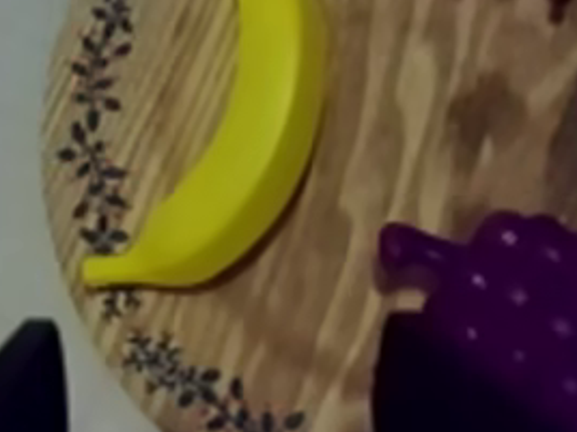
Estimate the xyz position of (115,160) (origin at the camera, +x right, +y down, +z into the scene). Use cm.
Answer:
(-6.9, -2.2, 32.9)

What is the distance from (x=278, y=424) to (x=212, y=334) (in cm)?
4.3

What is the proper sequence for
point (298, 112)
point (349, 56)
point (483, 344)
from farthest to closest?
point (349, 56) → point (298, 112) → point (483, 344)

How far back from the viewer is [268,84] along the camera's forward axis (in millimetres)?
296

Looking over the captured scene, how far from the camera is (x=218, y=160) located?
0.295 meters

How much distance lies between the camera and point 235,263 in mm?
317

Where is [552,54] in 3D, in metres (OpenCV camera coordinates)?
(0.104, -0.062, 0.312)

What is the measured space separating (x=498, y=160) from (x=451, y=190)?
2.2 centimetres

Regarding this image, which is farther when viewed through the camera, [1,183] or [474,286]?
[1,183]

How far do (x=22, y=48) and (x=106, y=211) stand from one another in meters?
0.097

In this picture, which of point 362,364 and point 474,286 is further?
point 362,364

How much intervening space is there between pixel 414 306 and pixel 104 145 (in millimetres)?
138

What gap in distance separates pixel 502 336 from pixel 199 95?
15.7cm

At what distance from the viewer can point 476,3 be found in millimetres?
323

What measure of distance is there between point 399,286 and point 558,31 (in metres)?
0.119

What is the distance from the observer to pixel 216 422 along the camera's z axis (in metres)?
0.301

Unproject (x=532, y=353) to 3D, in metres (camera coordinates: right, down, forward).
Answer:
(0.075, 0.042, 0.244)

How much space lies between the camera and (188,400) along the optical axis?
0.998ft

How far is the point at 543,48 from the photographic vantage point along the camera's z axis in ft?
1.027

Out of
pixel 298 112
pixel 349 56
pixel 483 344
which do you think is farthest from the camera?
pixel 349 56

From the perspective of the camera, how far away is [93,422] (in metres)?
0.321

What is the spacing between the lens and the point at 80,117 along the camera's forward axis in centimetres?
33.4
